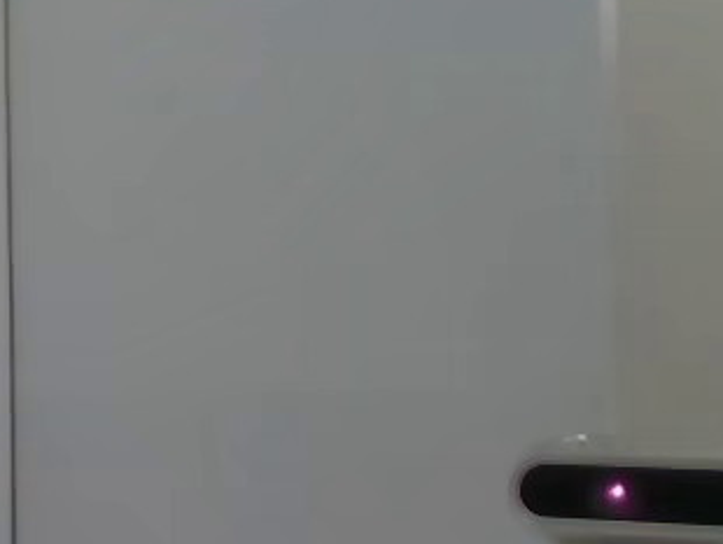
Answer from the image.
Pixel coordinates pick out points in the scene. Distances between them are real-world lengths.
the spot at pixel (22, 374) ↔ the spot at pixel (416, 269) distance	24.4cm.
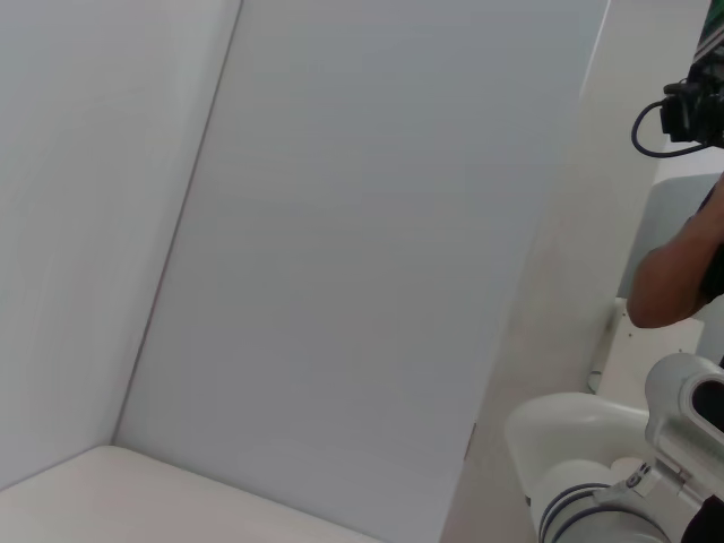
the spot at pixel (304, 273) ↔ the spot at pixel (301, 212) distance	6.3cm.
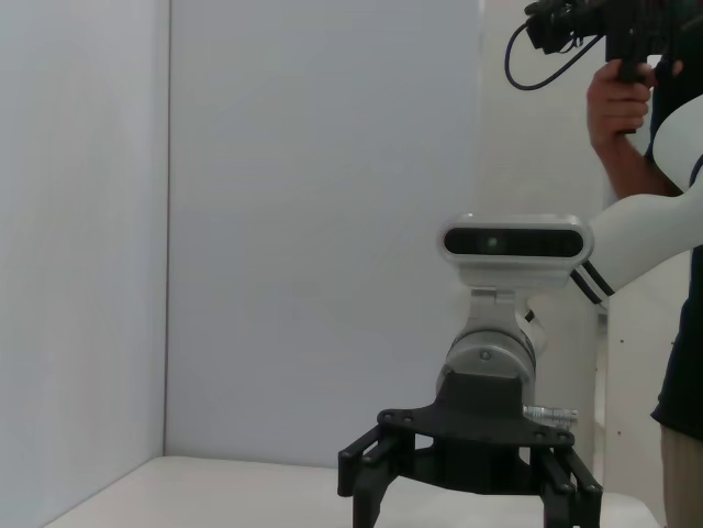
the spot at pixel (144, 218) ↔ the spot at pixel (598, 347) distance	112.7cm.
